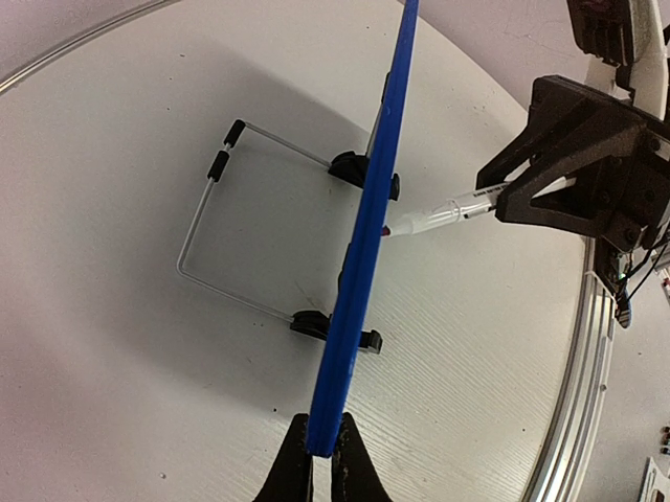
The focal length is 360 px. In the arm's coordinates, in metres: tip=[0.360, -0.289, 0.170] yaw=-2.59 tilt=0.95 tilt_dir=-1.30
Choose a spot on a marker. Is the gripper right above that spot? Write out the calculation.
Marker: at (477, 203)
Spot straight below the gripper: (243, 411)
Offset right in the image ~ 0.060 m
Offset up in the image ~ 0.079 m
Image right, in the arm's axes = (cos(yaw), sin(yaw)) = (cos(-2.59), sin(-2.59)) = (-0.852, -0.524)
Image up, in the arm's axes = (-sin(yaw), cos(yaw)) = (0.524, -0.852)
Move = offset right * image right + offset up * image up = 0.060 * (-0.852, -0.524) + 0.079 * (0.524, -0.852) = (-0.010, -0.099) m
New position = tip + move = (0.360, -0.289) + (-0.010, -0.099) = (0.350, -0.388) m
Distance to move = sqrt((-0.010)**2 + (-0.099)**2) = 0.100 m
Lined up (within 0.02 m)? 0.100 >= 0.02, so no
